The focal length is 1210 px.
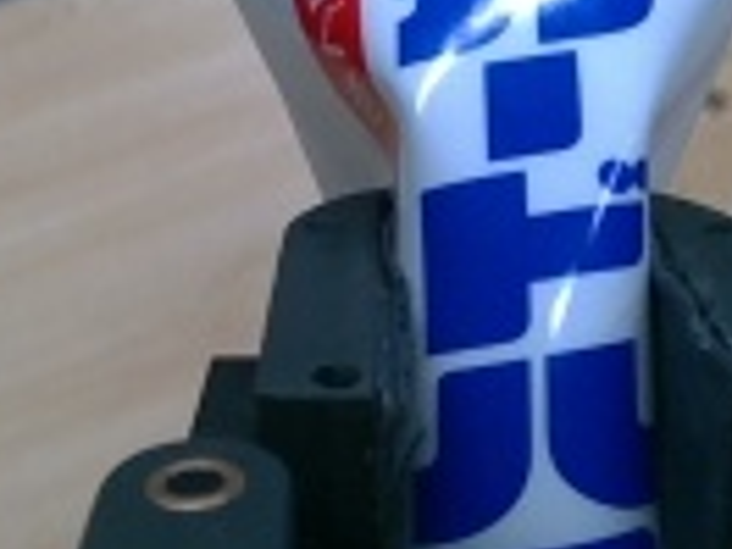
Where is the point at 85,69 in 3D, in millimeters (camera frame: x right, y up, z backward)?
(-98, 72, -421)

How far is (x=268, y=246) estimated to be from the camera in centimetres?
36.3

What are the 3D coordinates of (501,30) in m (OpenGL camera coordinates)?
(0.010, 0.018, -0.090)

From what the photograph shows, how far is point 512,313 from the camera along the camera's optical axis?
8.9cm

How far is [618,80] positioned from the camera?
0.298 ft

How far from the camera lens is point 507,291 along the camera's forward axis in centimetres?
8.9

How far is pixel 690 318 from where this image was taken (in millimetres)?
84

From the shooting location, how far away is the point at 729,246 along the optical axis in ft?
0.30

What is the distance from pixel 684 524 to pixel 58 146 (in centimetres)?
33.9

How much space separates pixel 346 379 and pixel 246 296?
27.4cm

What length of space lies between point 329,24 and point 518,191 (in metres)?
0.02

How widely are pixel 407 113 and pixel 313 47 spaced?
0.035ft

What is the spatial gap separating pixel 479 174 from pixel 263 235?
10.99 inches

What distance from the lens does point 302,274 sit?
0.09 meters

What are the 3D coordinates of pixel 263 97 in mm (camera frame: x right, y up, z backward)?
(-35, 61, -410)

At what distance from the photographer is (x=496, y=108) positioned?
0.295 feet

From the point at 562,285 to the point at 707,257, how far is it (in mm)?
11

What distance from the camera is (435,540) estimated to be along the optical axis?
8.9cm
